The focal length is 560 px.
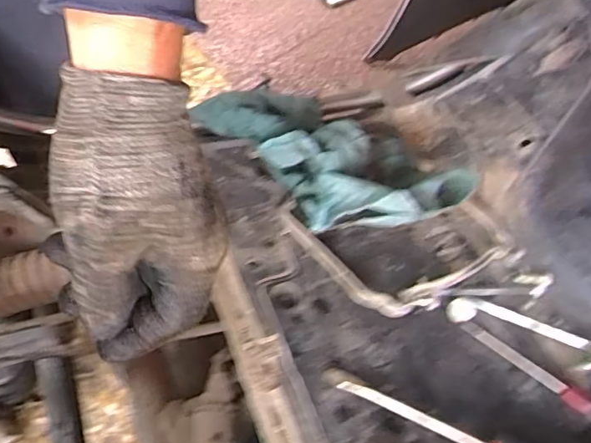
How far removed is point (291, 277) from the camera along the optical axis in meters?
0.39

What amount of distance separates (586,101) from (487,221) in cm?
13.2

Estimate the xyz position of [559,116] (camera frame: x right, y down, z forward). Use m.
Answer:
(0.213, -0.086, 0.467)

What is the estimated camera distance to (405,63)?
3.254 ft

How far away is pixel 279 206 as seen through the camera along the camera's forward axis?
41.7cm

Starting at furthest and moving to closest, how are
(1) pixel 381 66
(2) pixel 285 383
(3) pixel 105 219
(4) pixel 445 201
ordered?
(1) pixel 381 66
(4) pixel 445 201
(2) pixel 285 383
(3) pixel 105 219

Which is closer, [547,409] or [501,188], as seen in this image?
[547,409]

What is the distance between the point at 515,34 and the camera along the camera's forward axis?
48.9 cm

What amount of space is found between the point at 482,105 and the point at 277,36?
1.888ft

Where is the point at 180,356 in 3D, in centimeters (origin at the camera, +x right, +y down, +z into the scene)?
(-9.1, 10.7, 44.5)

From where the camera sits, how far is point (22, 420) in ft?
2.02

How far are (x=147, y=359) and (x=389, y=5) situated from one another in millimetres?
854

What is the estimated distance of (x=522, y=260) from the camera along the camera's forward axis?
42.8 centimetres

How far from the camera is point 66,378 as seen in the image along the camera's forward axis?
0.44 meters

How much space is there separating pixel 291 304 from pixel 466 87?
0.28 metres

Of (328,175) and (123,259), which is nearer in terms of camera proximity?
(123,259)

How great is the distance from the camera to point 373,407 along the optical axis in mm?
346

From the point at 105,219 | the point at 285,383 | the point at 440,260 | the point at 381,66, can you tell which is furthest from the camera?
the point at 381,66

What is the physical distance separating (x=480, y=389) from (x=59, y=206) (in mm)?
287

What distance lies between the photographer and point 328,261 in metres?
0.39

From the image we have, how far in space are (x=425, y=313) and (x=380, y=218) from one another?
0.07 meters

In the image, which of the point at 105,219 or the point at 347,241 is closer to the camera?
the point at 105,219

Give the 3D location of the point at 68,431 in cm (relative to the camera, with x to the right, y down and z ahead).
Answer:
(-16.9, 15.5, 41.3)
